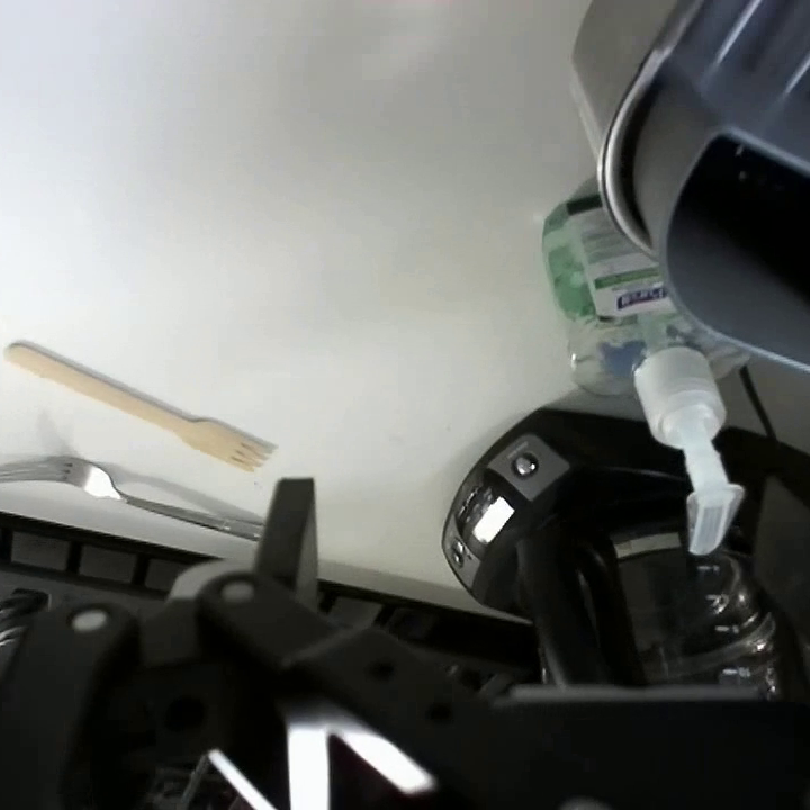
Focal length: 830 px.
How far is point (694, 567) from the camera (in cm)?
47.1
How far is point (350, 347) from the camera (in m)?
0.45
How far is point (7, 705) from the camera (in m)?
0.09
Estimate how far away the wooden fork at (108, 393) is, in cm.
47.1
